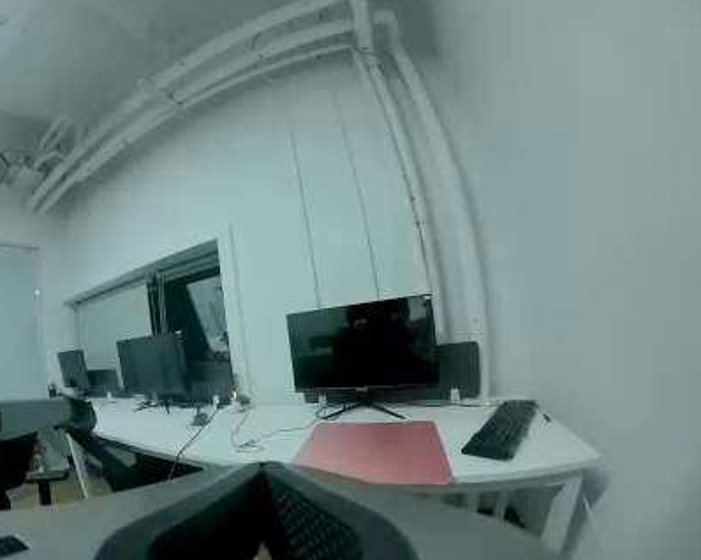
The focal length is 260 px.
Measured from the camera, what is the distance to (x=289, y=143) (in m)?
1.581

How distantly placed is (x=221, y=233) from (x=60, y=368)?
2218 millimetres

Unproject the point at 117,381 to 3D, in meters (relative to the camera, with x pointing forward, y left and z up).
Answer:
(1.486, 1.849, -0.767)

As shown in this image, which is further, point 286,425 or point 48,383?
point 48,383

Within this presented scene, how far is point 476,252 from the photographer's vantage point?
4.167 feet

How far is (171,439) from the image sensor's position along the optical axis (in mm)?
782

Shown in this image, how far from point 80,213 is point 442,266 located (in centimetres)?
333.8

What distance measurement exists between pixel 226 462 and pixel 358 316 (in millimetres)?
766

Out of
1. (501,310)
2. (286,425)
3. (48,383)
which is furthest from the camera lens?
(48,383)

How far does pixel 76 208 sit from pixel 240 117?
2.190 metres

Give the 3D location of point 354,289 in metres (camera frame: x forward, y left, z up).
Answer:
(1.396, -0.024, -0.048)

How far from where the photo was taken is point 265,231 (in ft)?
4.979

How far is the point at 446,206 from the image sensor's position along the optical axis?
54.09 inches

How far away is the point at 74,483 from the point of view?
100.8 cm

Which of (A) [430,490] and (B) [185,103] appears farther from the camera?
(B) [185,103]

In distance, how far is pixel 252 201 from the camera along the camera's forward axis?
61.31 inches

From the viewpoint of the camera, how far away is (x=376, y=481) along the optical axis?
0.561m

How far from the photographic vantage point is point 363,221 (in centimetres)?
144.5

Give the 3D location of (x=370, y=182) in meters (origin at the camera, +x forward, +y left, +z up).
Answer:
(1.469, -0.119, 0.520)

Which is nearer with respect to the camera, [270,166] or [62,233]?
[270,166]

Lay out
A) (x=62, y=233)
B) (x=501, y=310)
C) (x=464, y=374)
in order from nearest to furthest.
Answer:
1. (x=464, y=374)
2. (x=501, y=310)
3. (x=62, y=233)

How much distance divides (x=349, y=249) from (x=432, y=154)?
2.200 feet

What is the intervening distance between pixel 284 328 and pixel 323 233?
561 mm
